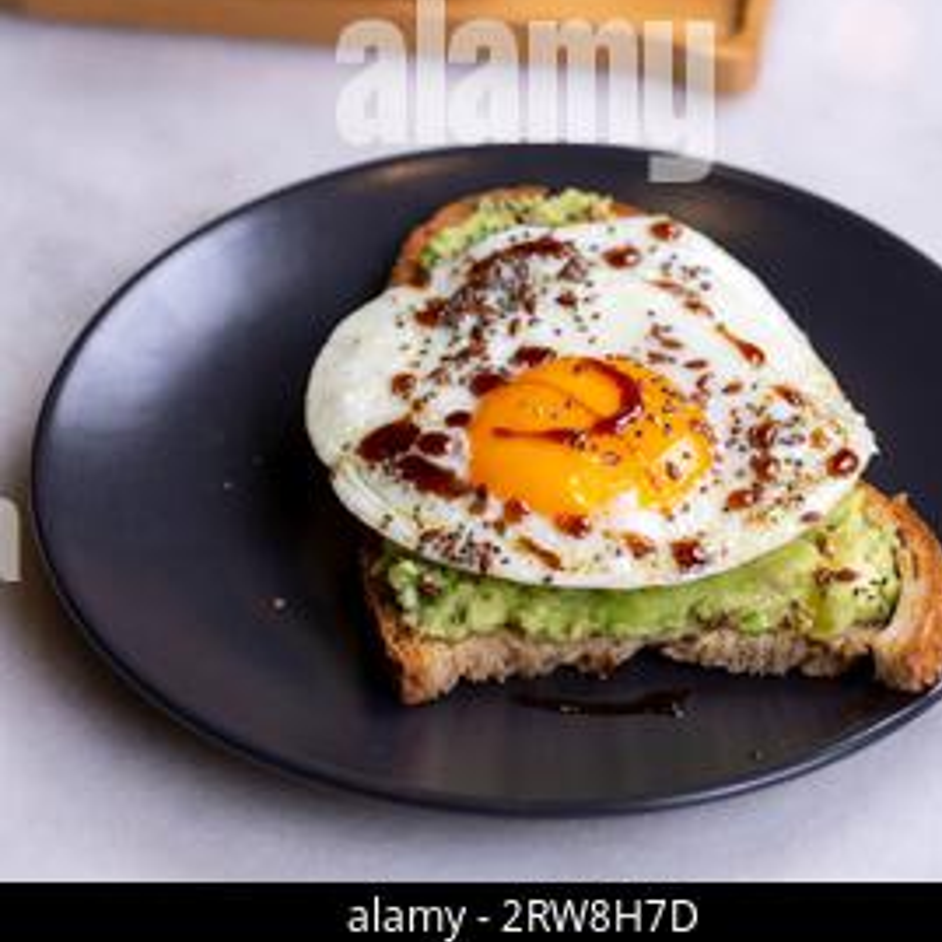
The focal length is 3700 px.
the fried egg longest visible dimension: 108 millimeters
